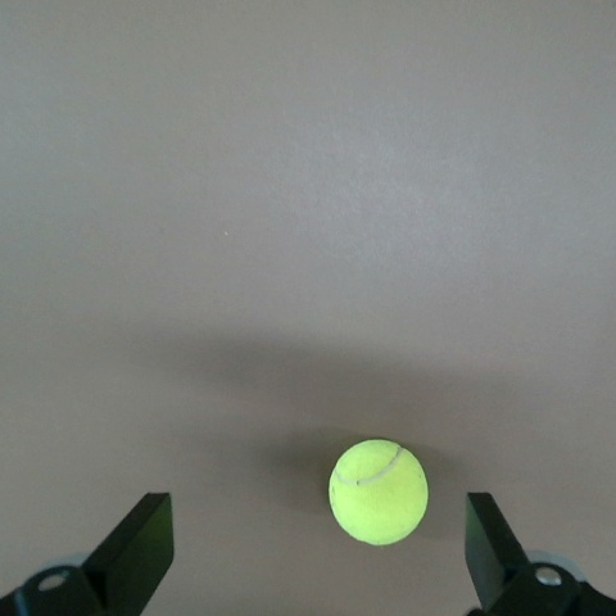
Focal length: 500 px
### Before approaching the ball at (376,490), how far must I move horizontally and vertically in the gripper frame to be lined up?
2.6 cm to the right, 6.1 cm down.

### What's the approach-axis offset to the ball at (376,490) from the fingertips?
14.2 cm.

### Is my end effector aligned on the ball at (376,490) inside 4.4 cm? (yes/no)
No.

